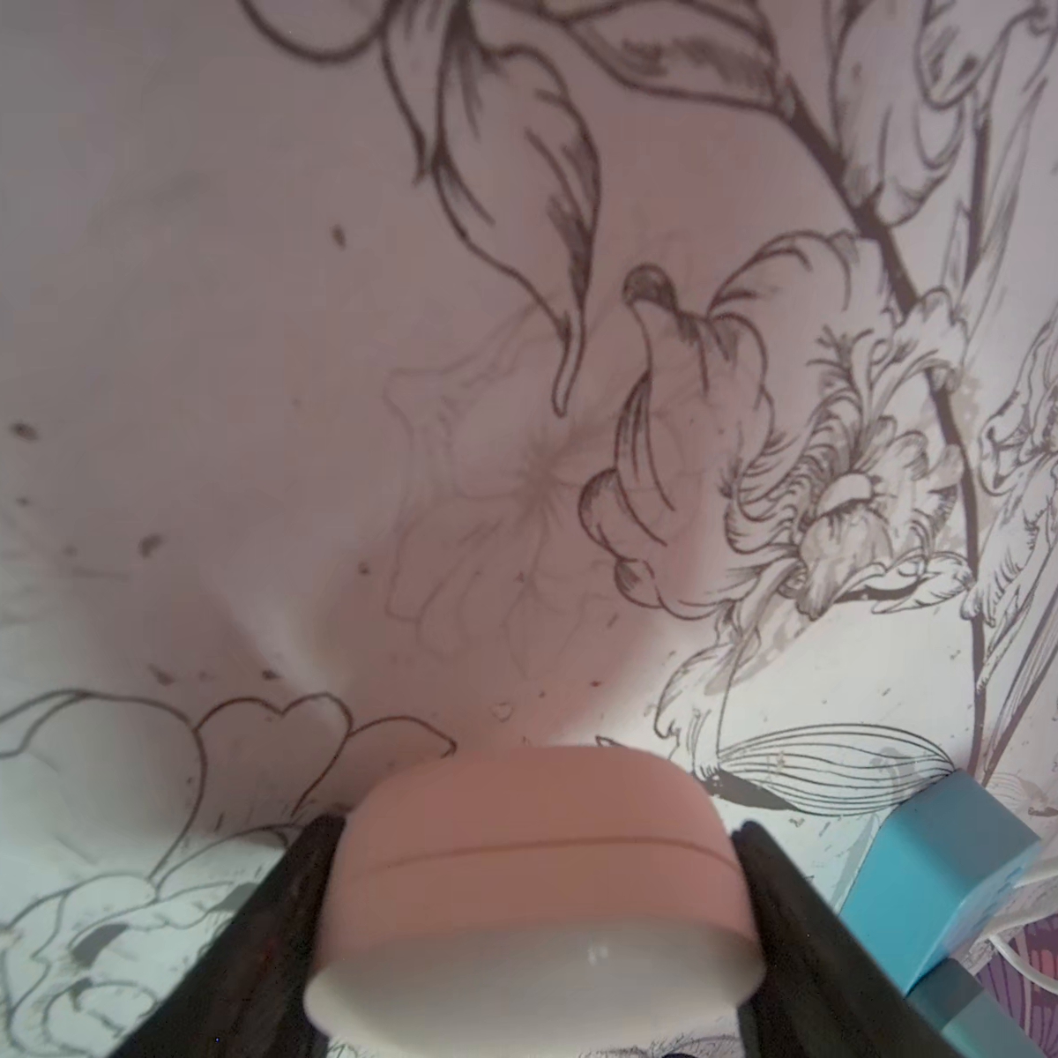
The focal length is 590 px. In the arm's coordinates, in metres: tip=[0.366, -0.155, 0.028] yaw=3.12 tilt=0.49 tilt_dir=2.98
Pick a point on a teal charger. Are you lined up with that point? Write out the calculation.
Teal charger: pixel (950, 853)
Going straight down, the gripper lands at: (539, 855)
Error right in the picture: about 0.158 m
Error up in the picture: about -0.109 m
Picture right, in the arm's axes = (cos(yaw), sin(yaw)) = (cos(3.12), sin(3.12)) = (-1.000, 0.022)
Picture up, in the arm's axes = (-sin(yaw), cos(yaw)) = (-0.022, -1.000)
Move = error right * picture right + error up * picture up = 0.158 * (-1.000, 0.022) + (-0.109) * (-0.022, -1.000) = (-0.156, 0.112) m
New position = tip + move = (0.366, -0.155) + (-0.156, 0.112) = (0.210, -0.043) m
Distance to move = sqrt((-0.156)^2 + 0.112^2) = 0.192 m
Lined up (within 0.02 m)? 0.192 >= 0.02, so no
